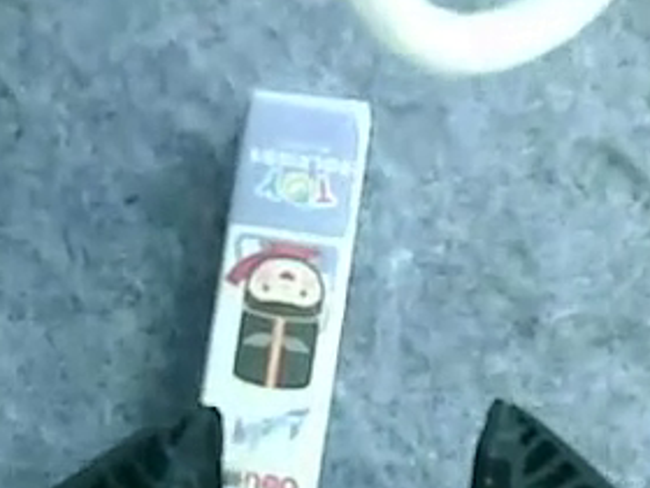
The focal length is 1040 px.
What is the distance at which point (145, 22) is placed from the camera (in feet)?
0.477

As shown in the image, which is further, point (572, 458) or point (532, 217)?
point (532, 217)

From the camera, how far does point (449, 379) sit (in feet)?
0.474

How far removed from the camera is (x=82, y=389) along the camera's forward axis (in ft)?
0.464

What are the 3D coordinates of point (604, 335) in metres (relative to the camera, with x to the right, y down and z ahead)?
(0.039, 0.013, 0.146)

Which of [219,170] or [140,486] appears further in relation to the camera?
[219,170]

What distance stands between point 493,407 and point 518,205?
0.032 metres

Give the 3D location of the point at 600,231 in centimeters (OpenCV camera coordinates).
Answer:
(3.8, -0.2, 14.7)

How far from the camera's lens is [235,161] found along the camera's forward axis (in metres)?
0.145

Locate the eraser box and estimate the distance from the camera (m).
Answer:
(289, 310), 0.129 m

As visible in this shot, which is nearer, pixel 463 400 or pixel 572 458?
pixel 572 458

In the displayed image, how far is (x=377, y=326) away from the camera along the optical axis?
0.473ft

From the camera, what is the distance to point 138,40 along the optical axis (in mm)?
145

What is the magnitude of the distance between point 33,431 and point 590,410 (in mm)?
76

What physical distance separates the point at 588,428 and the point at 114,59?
8.3cm

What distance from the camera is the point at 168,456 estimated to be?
114mm

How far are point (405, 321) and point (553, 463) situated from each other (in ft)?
0.119

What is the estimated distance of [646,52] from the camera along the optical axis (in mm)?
150
